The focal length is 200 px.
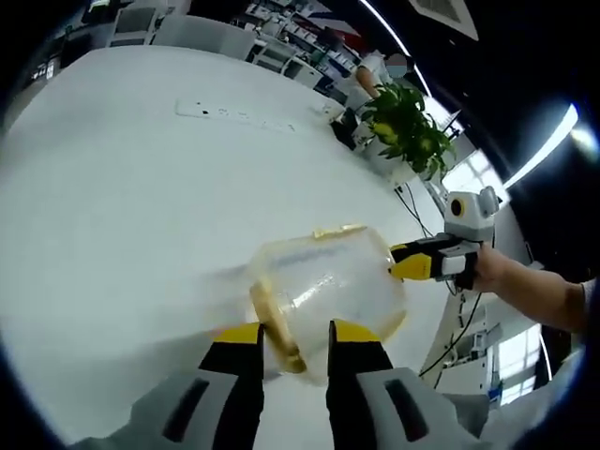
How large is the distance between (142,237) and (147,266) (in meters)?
0.029

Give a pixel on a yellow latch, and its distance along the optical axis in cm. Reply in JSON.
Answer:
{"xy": [278, 328], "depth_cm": 10.6}

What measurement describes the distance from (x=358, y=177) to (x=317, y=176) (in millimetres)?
184

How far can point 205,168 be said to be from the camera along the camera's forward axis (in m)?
0.223

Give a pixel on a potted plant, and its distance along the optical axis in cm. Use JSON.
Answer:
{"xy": [408, 122], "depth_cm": 46.9}

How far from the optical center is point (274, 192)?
27.3 cm

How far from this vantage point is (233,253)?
19.3 cm

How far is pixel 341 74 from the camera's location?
3.967 m

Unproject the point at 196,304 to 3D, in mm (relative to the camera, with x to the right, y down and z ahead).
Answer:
(-86, 62, 147)

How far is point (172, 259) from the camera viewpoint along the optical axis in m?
0.153

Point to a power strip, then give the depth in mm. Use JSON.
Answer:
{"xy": [234, 114], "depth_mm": 322}

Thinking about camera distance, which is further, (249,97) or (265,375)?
(249,97)

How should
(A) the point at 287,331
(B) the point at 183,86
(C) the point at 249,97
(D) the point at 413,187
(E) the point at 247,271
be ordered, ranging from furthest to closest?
(D) the point at 413,187 → (C) the point at 249,97 → (B) the point at 183,86 → (E) the point at 247,271 → (A) the point at 287,331

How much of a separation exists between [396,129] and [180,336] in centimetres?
66.3

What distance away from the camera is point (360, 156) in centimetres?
61.9

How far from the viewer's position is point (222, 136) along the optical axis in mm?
271

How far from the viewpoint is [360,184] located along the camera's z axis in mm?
478

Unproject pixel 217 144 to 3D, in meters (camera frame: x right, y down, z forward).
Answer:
(-0.116, -0.128, 0.255)

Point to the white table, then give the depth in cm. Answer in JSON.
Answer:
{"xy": [141, 187], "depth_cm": 15.9}

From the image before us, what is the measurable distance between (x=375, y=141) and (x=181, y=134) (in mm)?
602

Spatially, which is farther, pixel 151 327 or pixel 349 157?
pixel 349 157

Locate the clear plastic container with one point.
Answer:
[328,281]
